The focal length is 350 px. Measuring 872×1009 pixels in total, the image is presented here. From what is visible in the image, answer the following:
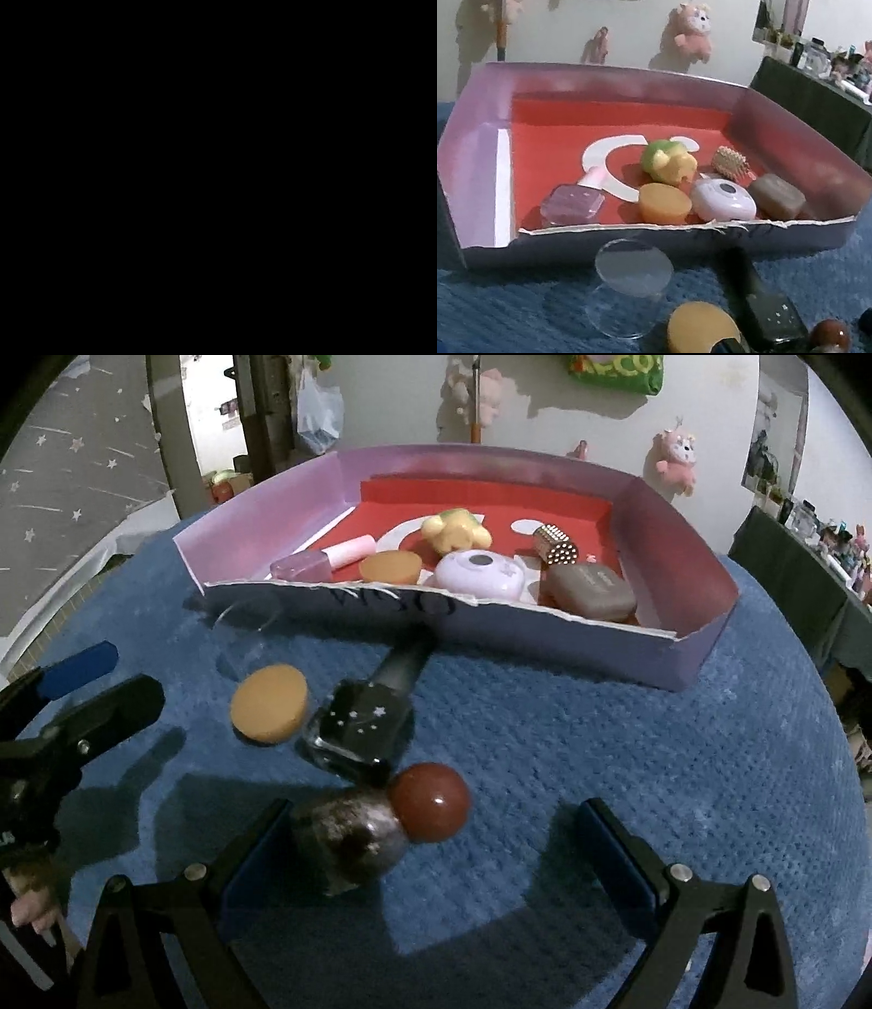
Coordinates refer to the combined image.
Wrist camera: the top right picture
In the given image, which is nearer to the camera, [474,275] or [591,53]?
[474,275]

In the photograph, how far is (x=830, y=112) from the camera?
1.233 metres

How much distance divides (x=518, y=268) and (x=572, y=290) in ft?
0.110

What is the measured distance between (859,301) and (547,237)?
234 mm

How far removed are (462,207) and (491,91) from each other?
0.178 meters

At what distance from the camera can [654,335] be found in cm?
16.4

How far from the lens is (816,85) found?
1297 millimetres

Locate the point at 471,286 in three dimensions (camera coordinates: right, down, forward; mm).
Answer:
(-96, 56, 161)

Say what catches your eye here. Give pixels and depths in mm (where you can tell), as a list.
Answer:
- tan disc [700, 337]: 152 mm
- clear cup [628, 288]

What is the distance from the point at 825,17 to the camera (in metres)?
1.590

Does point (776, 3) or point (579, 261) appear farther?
point (776, 3)

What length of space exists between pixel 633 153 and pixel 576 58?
112.1cm

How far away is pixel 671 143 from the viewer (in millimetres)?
293

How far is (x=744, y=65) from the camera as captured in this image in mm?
1599

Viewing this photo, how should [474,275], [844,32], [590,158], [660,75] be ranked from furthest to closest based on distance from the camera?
[844,32] → [660,75] → [590,158] → [474,275]

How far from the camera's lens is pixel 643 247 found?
174 millimetres

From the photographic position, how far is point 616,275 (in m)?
0.152

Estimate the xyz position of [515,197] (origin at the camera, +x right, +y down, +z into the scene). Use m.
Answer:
(-0.098, 0.013, 0.237)
